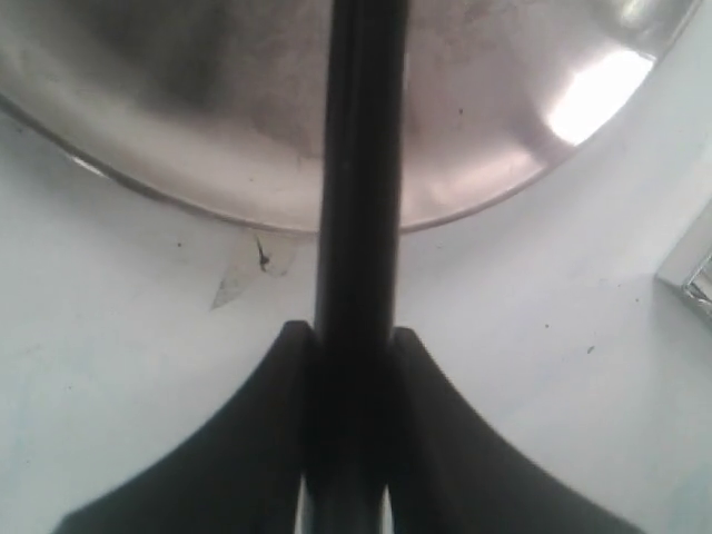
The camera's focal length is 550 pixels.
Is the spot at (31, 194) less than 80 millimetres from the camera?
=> No
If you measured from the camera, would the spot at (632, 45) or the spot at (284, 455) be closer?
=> spot at (284, 455)
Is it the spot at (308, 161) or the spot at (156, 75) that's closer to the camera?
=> spot at (156, 75)
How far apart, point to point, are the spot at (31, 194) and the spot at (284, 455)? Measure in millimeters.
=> 107
